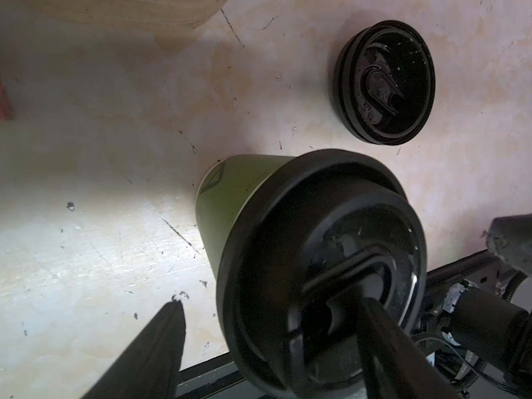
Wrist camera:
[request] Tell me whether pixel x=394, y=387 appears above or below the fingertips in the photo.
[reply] below
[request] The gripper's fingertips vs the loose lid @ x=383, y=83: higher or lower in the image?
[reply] lower
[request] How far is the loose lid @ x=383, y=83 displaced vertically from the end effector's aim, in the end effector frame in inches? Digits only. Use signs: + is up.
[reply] 1.3
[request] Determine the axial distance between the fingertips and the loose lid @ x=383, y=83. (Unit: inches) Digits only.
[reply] 7.1
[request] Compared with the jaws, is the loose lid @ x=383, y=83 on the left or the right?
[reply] right
